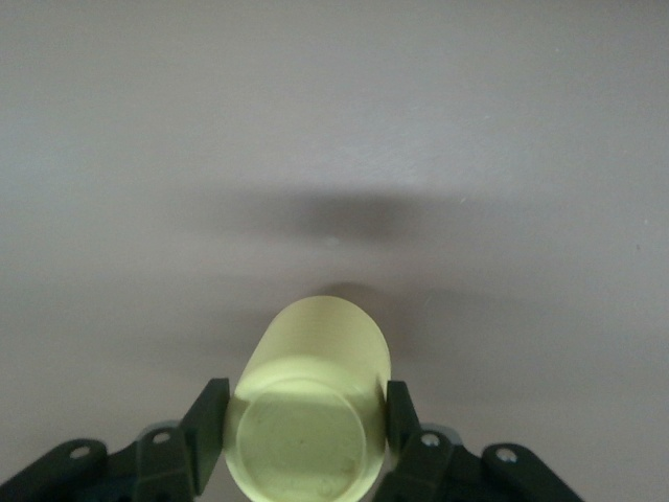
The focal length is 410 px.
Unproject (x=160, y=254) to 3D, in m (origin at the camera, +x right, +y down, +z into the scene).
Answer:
(-0.124, 0.001, 0.284)

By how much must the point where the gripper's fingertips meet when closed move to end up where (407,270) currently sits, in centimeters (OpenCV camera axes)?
(5.8, -4.8, 10.7)

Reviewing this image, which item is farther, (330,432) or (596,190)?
(596,190)

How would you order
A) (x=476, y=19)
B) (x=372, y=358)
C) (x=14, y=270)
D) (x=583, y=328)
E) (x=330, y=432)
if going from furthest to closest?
(x=14, y=270), (x=583, y=328), (x=476, y=19), (x=372, y=358), (x=330, y=432)

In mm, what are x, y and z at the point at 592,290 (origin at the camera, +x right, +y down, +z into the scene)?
(167, 25, 263)

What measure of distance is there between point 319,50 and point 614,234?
222 mm

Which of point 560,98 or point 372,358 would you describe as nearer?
point 372,358

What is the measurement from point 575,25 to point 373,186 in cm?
15.3

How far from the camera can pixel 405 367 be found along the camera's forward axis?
0.281m

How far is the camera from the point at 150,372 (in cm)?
29.8

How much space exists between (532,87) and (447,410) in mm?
221

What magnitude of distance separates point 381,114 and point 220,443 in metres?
0.206

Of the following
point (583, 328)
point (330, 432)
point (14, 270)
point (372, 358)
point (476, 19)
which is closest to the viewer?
point (330, 432)

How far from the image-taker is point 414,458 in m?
0.105

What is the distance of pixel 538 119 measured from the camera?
25.1 centimetres

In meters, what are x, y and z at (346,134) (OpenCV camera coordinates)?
(0.006, -0.076, 0.261)

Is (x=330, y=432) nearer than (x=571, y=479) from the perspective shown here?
Yes

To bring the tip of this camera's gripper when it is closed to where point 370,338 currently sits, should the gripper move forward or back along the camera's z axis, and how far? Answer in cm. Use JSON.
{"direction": "forward", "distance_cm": 2.2}

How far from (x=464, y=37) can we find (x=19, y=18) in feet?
0.952

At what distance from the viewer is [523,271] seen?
0.870 feet

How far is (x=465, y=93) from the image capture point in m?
0.252

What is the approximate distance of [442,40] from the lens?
24.8cm

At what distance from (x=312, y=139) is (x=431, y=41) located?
0.312 feet

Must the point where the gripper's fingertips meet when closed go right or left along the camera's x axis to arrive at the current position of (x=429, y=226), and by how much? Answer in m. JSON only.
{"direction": "right", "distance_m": 0.071}

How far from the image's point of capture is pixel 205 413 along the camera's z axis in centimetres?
12.9

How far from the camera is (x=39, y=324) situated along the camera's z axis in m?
0.300

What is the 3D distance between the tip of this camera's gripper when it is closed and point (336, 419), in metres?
0.037
